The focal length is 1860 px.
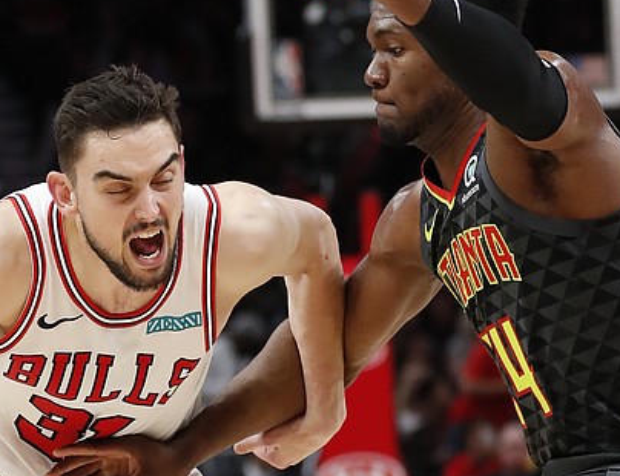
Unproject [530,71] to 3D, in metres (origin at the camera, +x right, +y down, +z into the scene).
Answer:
(0.40, -0.31, 3.46)

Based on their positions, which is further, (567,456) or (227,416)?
(227,416)

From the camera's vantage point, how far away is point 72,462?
14.6 ft

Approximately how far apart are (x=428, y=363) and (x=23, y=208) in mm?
7533

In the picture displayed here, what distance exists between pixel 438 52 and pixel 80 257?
1.21m

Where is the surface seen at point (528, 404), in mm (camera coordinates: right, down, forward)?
(454, 346, 3889)

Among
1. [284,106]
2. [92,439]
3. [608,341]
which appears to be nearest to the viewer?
[608,341]

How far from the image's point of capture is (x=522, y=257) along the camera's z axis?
376 cm

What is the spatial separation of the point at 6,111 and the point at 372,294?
40.0 ft

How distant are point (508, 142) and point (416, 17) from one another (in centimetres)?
37

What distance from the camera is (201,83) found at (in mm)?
16171

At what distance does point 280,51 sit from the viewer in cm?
858

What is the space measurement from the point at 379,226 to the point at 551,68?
1.19 meters

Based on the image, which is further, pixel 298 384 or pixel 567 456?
pixel 298 384

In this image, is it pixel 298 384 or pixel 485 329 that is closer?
pixel 485 329

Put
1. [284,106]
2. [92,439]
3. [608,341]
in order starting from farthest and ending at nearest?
1. [284,106]
2. [92,439]
3. [608,341]

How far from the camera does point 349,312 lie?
4812 millimetres

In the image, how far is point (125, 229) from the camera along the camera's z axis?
13.7 feet

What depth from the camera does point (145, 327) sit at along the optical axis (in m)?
4.39

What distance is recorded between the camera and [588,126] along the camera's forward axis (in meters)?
3.64

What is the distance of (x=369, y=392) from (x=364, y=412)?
124 millimetres

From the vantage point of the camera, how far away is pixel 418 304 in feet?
15.7

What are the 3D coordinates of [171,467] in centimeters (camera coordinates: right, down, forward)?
(-35, 57, 461)
